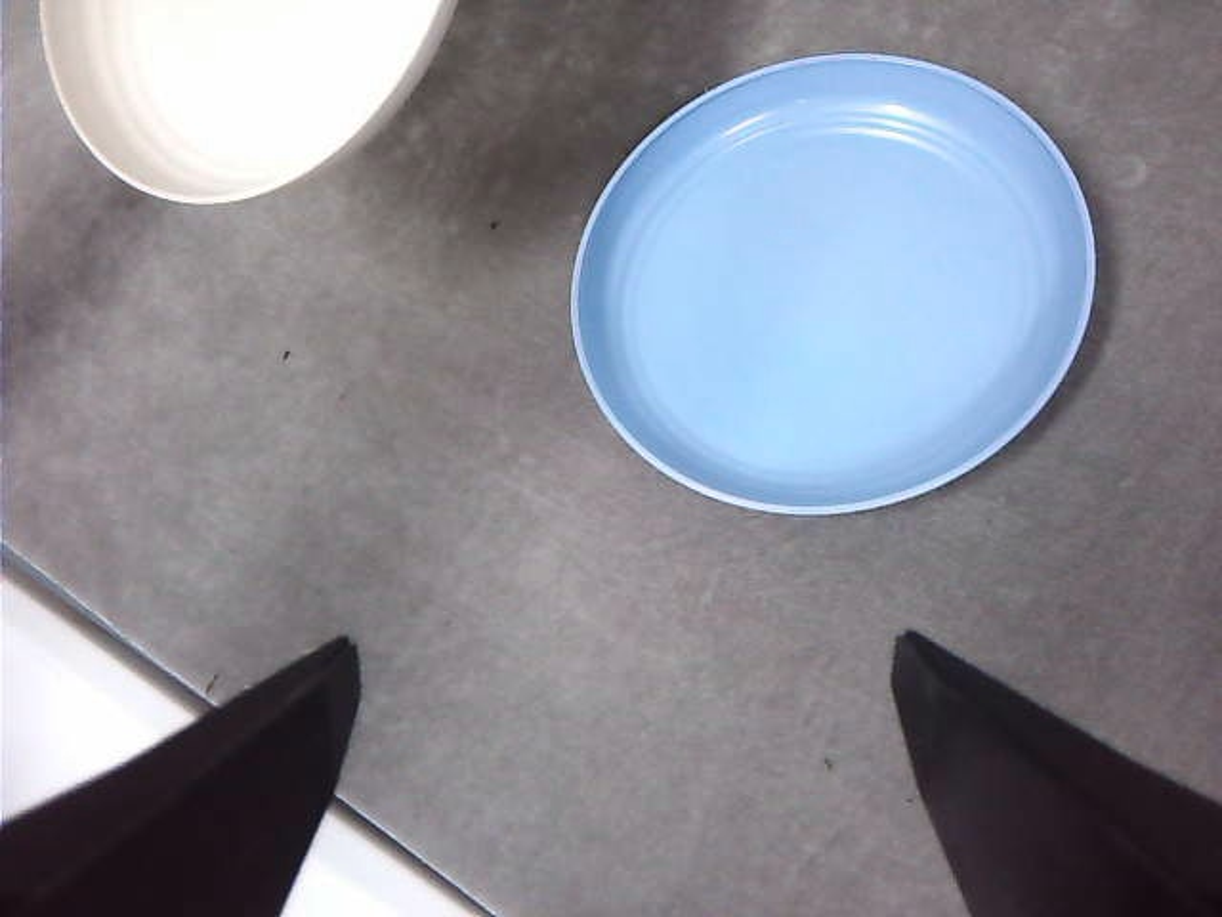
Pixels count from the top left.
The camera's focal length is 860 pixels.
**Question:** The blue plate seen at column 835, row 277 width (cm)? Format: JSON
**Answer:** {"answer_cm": 20}

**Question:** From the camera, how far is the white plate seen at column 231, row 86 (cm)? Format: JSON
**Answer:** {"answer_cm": 36}

